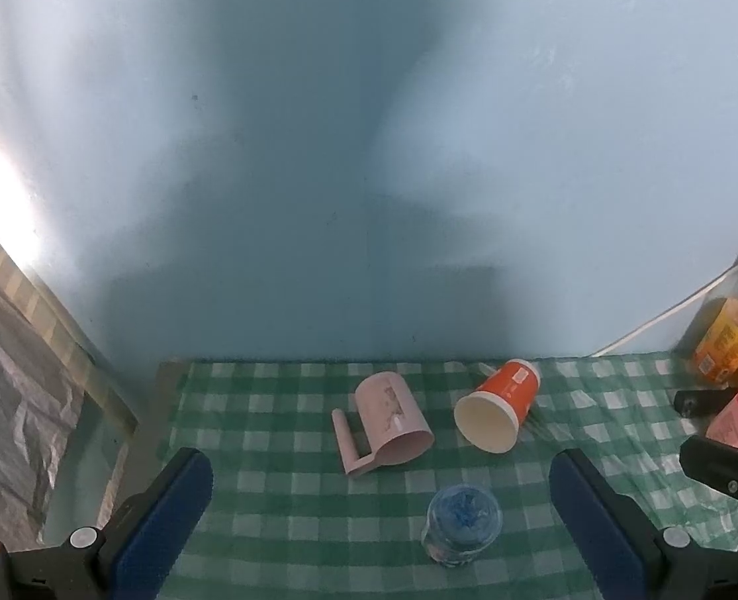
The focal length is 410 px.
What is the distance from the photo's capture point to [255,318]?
53.6 cm

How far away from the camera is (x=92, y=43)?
0.28 metres

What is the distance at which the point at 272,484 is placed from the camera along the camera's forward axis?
449 mm

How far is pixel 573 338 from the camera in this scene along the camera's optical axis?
0.55 meters

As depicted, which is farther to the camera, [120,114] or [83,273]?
[83,273]

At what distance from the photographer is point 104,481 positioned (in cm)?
65.5

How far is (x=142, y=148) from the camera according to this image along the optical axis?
36.8cm

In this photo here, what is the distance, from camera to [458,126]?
0.36 metres

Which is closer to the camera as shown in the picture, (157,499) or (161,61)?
(157,499)

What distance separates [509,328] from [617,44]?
15.46 inches

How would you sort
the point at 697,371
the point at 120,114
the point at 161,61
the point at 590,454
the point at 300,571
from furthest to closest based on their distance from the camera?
1. the point at 697,371
2. the point at 590,454
3. the point at 300,571
4. the point at 120,114
5. the point at 161,61

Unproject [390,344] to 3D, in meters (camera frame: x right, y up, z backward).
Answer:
(0.030, -0.062, -0.565)

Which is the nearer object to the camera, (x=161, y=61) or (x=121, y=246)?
(x=161, y=61)

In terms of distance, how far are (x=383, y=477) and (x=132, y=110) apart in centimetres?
50.3

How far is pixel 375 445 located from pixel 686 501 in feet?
1.44

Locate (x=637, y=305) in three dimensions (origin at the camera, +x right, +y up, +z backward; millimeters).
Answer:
(392, -1, -501)

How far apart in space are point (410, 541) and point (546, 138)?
454 mm

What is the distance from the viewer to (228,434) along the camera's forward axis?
1.643 ft

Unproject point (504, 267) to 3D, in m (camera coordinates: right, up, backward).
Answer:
(0.164, 0.040, -0.473)

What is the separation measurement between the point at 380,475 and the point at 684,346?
0.57 metres

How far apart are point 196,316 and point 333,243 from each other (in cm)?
23.5

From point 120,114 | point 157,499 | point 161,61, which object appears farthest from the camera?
point 120,114

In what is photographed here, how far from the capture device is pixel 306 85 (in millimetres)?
335
